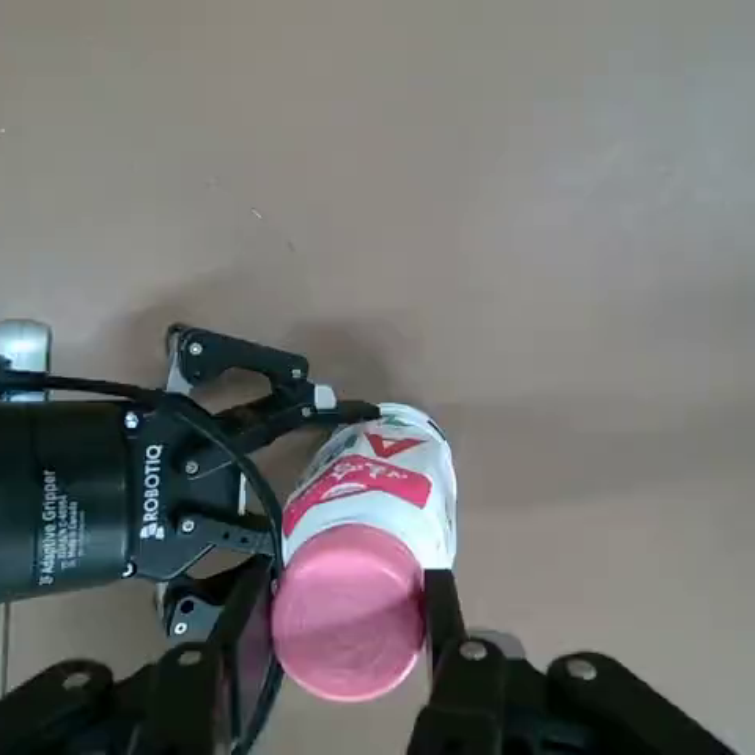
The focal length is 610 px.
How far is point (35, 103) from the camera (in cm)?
33.5
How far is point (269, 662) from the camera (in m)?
0.140
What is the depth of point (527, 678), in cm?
10.7
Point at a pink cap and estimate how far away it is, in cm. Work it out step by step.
Location: (345, 620)
Edges: (347, 526), (347, 700)
Span in pixels = 700 − 526 = 174 px
True span ≈ 3.9 cm
Distance from the camera = focal length × true span / span in pixels = 610 × 3.9 / 174 = 13.7 cm
